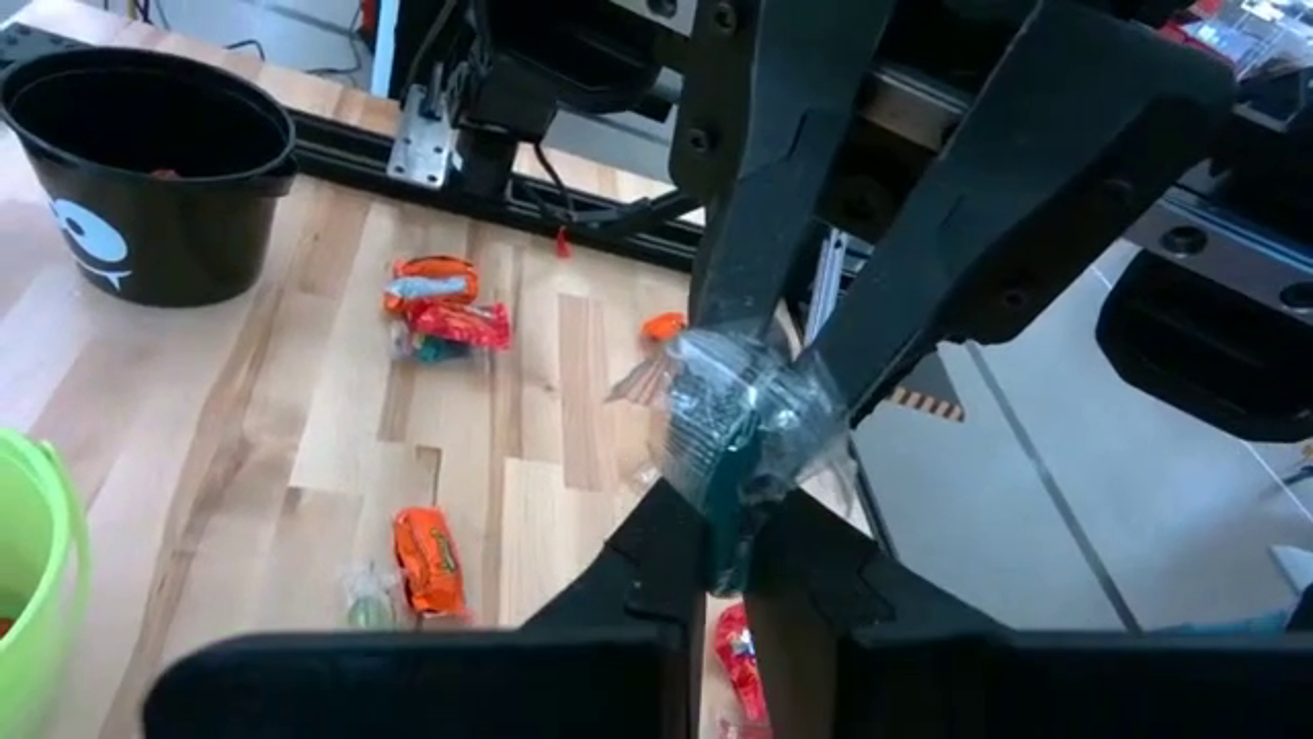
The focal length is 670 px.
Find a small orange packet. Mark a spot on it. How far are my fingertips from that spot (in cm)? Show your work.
Where the fingertips would meet: pixel (724, 492), depth ≈ 11.0 cm
Small orange packet: pixel (421, 534), depth ≈ 39.7 cm
Ahead = object depth − fingertip depth = 39.7 − 11.0 = 28.7 cm
Right of the fingertips ≈ -15.4 cm
Down from the fingertips ≈ 7.6 cm
Distance = √(ahead² + right² + down²) = √(28.7² + (-15.4)² + 7.6²) = 33.4 cm
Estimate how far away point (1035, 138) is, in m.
0.09
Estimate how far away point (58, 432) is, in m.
0.37
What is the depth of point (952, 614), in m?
0.06
